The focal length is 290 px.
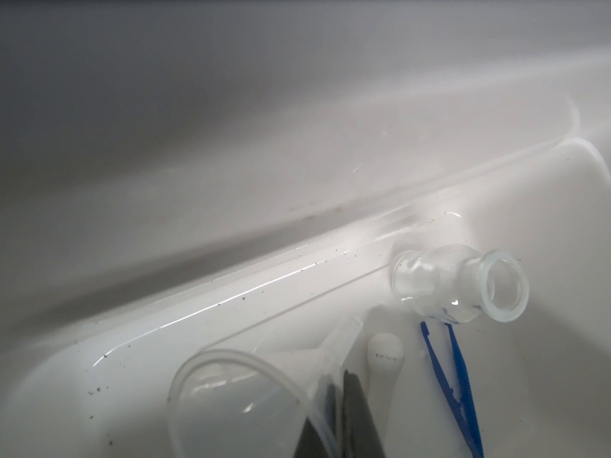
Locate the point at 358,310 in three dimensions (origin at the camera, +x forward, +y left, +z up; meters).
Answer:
(0.201, -0.038, -0.054)

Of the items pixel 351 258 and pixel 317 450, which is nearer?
pixel 317 450

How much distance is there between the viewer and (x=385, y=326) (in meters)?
0.204

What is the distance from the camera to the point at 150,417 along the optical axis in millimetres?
165

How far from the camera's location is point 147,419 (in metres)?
0.164

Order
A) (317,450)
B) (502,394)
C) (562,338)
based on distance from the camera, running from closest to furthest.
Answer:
(317,450), (562,338), (502,394)

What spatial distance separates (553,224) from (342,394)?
0.182m

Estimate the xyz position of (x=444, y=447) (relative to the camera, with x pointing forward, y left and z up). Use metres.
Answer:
(0.203, -0.103, -0.150)

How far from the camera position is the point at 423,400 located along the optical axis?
0.202m

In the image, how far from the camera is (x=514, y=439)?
21.7 centimetres

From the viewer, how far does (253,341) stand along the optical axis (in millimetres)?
182

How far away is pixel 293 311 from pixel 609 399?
21.2 centimetres

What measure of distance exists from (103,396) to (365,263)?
16.5 centimetres

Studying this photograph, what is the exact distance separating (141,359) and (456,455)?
0.732 ft

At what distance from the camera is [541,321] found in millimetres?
195

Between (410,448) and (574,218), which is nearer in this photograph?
(574,218)

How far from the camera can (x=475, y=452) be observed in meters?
0.201

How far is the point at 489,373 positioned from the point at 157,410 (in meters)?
0.237

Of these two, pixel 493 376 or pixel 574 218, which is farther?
pixel 493 376

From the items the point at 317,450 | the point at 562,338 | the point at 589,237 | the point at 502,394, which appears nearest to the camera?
the point at 317,450

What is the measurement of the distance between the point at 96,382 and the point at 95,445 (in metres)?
0.028

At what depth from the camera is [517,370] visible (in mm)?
229

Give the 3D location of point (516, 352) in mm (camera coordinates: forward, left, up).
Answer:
(232, -183, -101)
